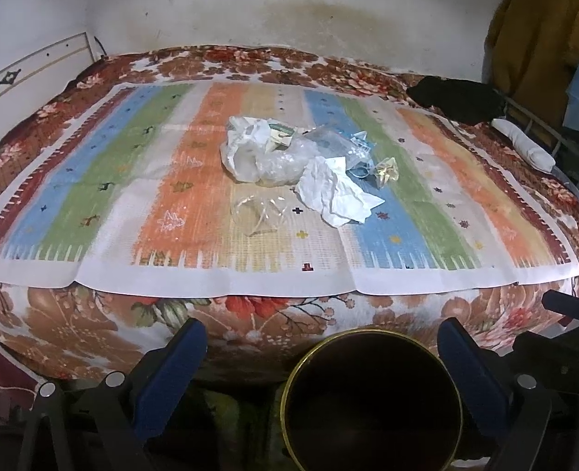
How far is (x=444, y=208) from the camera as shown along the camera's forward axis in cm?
51.3

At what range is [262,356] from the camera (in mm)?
372

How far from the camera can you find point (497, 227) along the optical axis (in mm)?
488

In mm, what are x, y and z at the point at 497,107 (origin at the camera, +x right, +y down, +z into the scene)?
(1020, -665, 1036)

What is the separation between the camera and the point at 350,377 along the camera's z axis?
451 mm

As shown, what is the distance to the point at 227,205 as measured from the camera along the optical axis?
1.404 ft

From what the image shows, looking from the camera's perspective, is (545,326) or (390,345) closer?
(390,345)

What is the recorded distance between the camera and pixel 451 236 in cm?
44.5

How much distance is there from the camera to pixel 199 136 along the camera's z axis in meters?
0.583

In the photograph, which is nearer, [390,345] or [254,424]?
[390,345]

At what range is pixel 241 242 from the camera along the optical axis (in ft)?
1.235

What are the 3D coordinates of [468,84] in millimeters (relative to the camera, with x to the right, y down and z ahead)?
(902, -809, 1107)

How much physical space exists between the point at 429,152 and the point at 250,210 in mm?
560

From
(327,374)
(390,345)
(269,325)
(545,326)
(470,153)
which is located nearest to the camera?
(269,325)

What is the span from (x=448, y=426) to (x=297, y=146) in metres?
0.509

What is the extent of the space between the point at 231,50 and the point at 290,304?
1226 mm

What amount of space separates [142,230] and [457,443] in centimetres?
51.4

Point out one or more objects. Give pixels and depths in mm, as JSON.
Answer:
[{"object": "dark round bin", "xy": [373, 416], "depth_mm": 453}, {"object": "gold wrapper", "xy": [387, 171], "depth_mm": 517}, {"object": "striped mat", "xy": [102, 197], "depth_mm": 397}]
